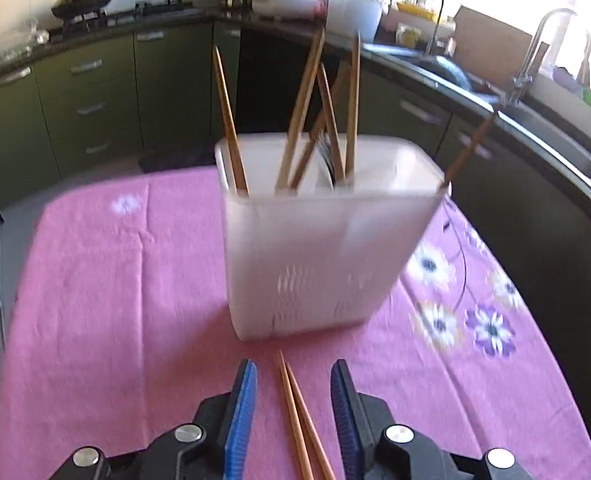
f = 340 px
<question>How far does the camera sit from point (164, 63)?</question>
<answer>139.0 cm</answer>
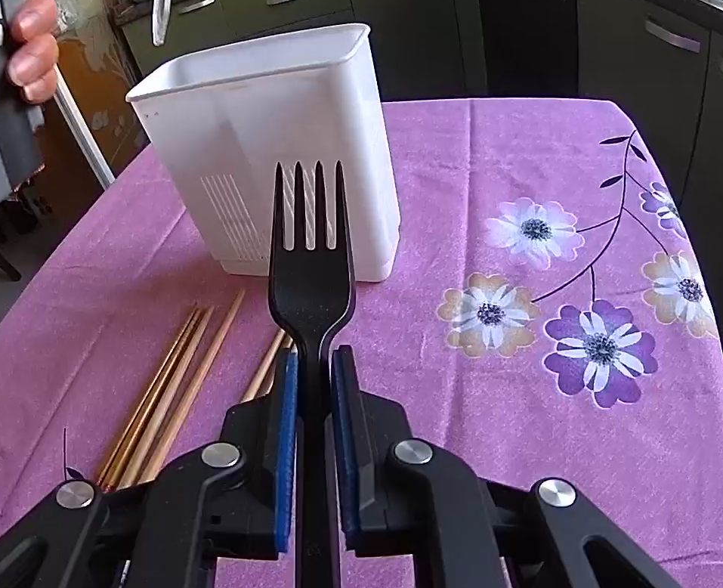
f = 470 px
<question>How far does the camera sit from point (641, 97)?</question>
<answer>69.0 cm</answer>
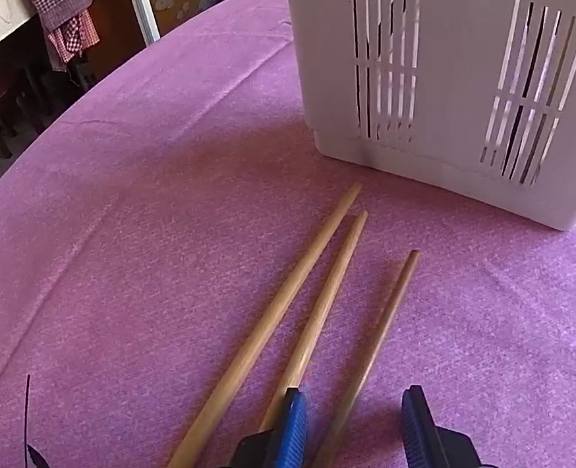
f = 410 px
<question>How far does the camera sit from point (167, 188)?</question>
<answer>20.2 cm</answer>
